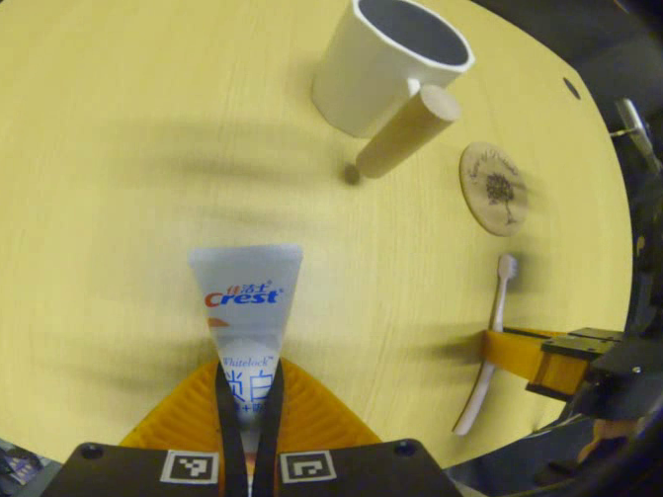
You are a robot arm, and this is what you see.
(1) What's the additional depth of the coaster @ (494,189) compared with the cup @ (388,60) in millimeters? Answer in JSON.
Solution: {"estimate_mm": 132}
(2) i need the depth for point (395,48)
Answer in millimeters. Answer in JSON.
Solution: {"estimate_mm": 135}
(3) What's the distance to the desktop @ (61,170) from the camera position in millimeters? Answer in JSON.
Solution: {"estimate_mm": 161}
